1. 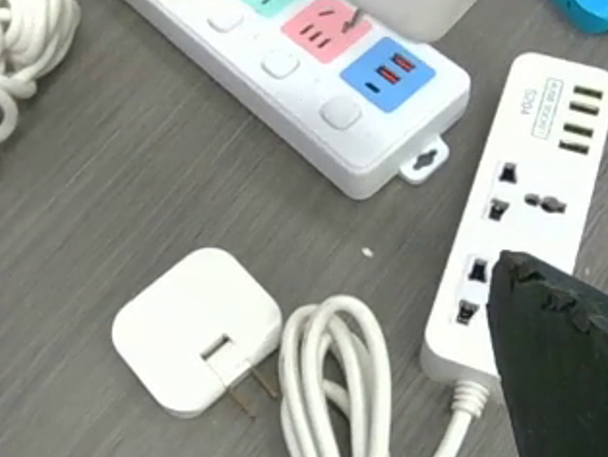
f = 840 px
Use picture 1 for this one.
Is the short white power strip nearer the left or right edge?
right
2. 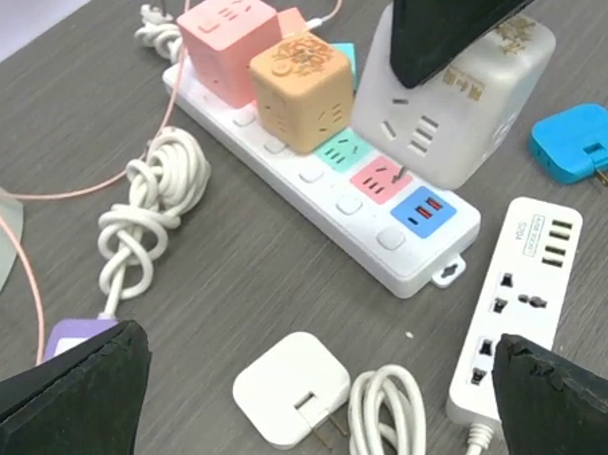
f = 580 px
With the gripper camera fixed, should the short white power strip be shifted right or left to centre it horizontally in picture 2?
left
